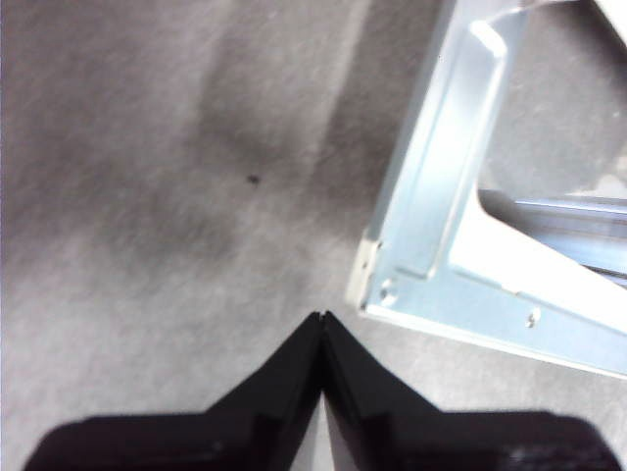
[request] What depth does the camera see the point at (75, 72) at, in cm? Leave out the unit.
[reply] 10.9
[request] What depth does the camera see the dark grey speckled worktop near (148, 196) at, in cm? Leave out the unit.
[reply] 12.3
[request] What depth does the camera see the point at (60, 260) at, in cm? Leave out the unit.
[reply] 11.5
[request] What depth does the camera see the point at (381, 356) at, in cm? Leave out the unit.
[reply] 18.5
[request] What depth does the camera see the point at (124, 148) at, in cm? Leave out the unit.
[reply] 11.8
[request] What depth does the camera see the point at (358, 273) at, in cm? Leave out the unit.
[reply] 16.3
